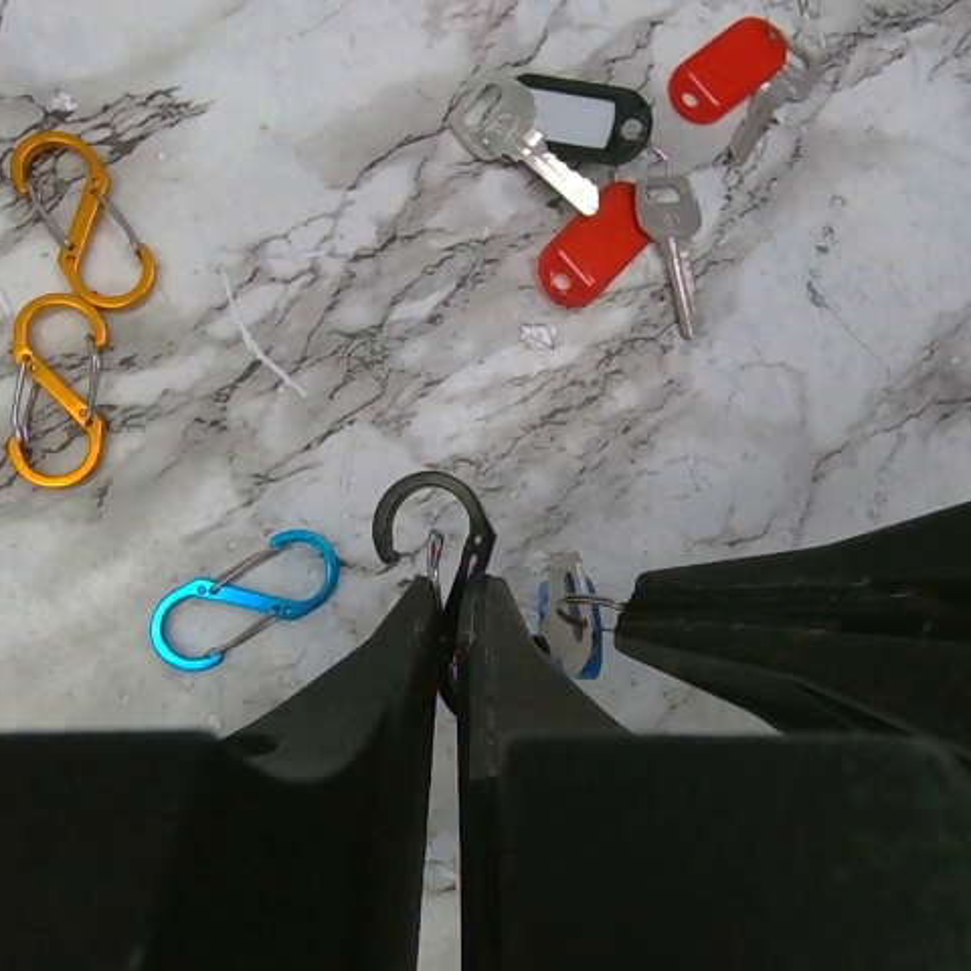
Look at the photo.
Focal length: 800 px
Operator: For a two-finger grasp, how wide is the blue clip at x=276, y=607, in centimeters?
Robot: 2
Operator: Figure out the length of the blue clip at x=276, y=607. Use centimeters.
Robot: 5
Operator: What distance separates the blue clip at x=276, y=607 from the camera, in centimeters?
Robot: 21
